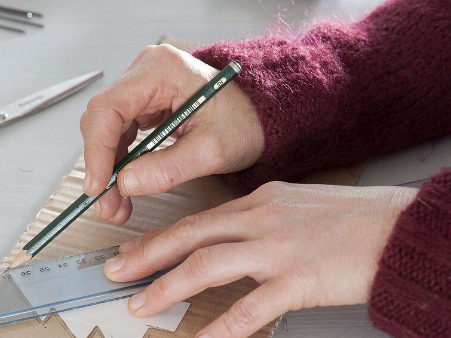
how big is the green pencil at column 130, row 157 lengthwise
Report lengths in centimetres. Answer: 15.6 centimetres
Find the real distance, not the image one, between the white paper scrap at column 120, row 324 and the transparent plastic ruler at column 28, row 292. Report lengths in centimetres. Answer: 5.3 centimetres
